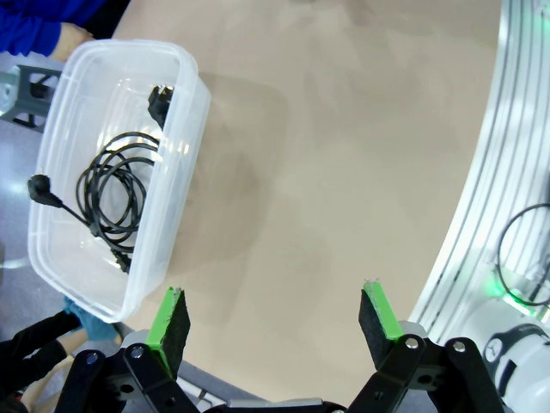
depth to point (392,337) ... 9.9 centimeters.
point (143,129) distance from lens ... 42.2 centimeters.
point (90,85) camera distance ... 37.3 centimeters.
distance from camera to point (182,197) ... 40.4 centimeters.
